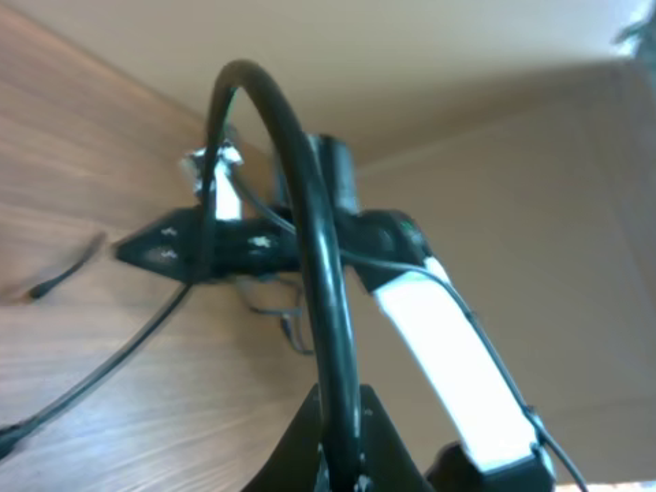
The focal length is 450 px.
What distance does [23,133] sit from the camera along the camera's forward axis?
47.7cm

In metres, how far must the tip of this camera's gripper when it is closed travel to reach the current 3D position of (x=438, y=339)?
0.296

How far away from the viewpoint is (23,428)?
1.318 feet

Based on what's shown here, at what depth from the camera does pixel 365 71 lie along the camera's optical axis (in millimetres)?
743

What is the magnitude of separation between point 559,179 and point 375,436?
98.8 cm

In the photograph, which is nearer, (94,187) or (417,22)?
(94,187)

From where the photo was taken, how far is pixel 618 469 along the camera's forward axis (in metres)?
0.815

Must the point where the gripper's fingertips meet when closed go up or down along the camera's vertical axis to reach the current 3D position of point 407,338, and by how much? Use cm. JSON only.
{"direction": "down", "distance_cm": 4.6}

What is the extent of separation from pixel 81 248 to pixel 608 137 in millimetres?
962

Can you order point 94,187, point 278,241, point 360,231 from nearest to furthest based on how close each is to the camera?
point 360,231
point 278,241
point 94,187

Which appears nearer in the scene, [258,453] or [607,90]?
[258,453]

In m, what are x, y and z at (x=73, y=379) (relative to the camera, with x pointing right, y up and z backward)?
(-0.256, -0.134, -0.454)

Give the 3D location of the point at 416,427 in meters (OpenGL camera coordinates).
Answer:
(0.200, -0.410, -0.991)

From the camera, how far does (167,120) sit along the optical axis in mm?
699

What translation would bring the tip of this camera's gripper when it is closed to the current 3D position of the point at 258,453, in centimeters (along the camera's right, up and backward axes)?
(-10.9, -28.5, -58.8)

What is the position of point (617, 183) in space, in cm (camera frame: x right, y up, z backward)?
(58.7, 12.6, -86.8)

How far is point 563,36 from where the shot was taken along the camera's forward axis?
754 millimetres

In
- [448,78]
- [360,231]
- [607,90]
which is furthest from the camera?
[607,90]

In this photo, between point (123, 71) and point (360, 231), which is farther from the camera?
point (123, 71)

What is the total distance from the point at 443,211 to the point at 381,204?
0.492 ft

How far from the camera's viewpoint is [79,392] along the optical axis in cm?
45.6

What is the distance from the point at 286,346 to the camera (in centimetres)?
83.5

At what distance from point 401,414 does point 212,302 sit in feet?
1.836

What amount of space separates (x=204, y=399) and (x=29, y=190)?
33.3 centimetres

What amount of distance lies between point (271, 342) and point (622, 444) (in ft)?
2.288

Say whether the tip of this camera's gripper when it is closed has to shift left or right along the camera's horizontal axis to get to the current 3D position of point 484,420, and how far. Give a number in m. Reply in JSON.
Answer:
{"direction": "right", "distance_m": 0.129}

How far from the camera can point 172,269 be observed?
0.397 m
